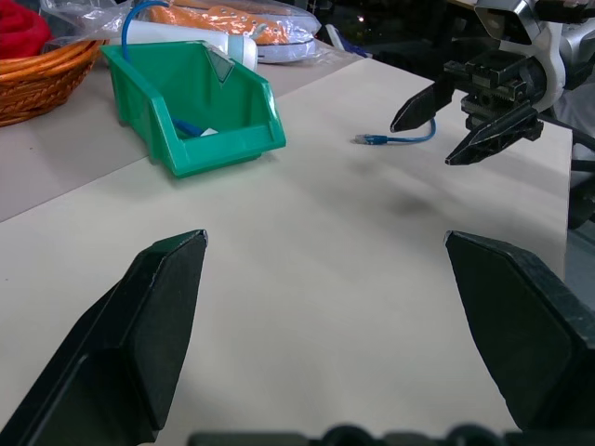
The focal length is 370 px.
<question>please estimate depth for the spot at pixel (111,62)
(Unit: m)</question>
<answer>Approx. 0.352 meters</answer>
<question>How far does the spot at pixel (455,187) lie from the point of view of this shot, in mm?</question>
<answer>Approx. 402 millimeters</answer>
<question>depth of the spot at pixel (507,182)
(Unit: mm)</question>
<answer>Approx. 430 millimeters</answer>
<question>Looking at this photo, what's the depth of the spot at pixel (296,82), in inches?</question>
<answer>Approx. 22.5 inches</answer>
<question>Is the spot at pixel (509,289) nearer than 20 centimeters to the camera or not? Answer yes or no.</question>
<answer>Yes</answer>
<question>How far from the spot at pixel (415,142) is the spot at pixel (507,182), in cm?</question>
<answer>Approx. 11.9 centimeters</answer>
